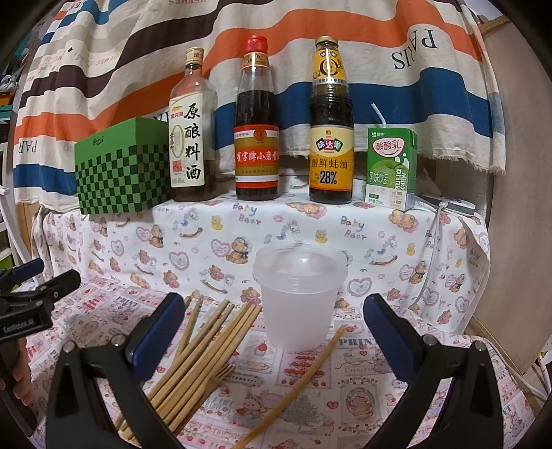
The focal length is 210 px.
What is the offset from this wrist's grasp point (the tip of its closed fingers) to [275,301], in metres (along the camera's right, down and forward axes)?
(-0.001, 0.027, 0.062)

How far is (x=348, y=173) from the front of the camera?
0.246 meters

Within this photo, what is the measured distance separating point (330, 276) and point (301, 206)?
10.1 centimetres

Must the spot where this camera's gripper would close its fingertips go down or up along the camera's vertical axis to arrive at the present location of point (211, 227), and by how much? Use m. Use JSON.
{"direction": "up", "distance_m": 0.044}

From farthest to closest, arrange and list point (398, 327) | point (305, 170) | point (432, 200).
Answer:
point (305, 170), point (432, 200), point (398, 327)

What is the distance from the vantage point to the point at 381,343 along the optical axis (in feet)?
0.252

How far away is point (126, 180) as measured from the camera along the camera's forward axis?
233 millimetres

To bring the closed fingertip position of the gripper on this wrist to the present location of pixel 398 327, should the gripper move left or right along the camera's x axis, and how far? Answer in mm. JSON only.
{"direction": "right", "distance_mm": 50}

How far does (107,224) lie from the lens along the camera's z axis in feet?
0.930

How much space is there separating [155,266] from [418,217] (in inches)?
15.50

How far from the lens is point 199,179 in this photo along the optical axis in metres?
0.278

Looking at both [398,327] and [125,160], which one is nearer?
[398,327]

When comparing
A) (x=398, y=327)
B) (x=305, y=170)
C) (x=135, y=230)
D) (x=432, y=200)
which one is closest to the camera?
(x=398, y=327)

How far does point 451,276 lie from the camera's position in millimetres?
250

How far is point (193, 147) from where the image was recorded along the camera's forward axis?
26.3 centimetres

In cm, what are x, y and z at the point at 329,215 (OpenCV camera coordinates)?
(6.5, -2.1, 24.5)

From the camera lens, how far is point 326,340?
224 millimetres

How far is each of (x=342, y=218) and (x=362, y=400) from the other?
202 millimetres

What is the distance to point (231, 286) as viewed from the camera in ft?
0.957

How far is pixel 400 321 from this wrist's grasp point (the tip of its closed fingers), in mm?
77

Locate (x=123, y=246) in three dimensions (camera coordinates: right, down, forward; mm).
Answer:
(-256, 22, 291)

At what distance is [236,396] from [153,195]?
0.275m

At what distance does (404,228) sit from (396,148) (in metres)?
0.104

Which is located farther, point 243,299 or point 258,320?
point 243,299

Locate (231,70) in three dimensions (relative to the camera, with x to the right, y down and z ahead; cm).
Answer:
(-6.6, -24.5, 24.5)

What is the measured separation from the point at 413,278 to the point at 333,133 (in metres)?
0.234

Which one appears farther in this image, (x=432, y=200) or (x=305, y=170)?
(x=305, y=170)
